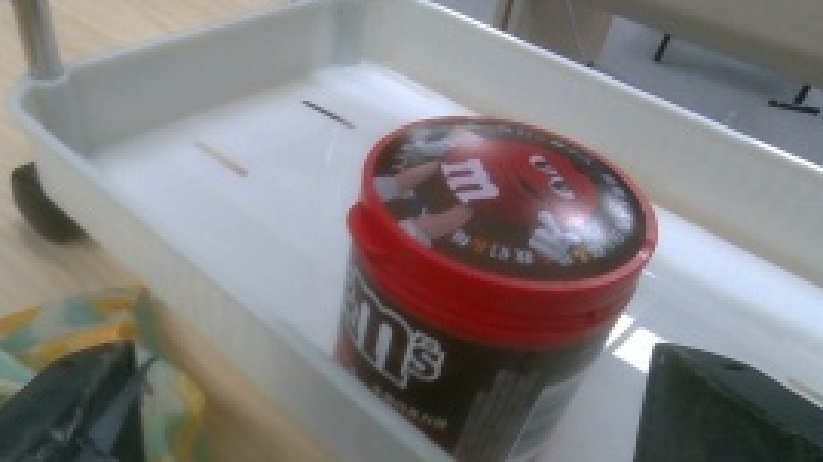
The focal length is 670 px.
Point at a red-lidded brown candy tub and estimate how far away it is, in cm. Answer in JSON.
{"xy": [487, 292], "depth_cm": 12.4}
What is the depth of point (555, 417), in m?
0.162
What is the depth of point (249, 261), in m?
0.239
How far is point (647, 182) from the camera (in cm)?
27.6
